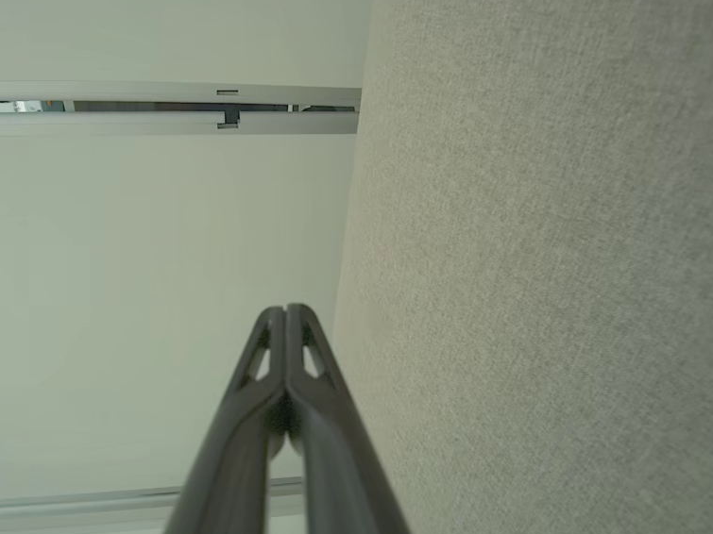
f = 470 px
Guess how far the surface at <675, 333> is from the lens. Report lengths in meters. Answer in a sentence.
The camera is 0.157 m from the surface at <675, 333>.
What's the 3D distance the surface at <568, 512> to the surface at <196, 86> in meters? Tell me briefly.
About 0.751 m.
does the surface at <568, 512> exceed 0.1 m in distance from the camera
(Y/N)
Y.
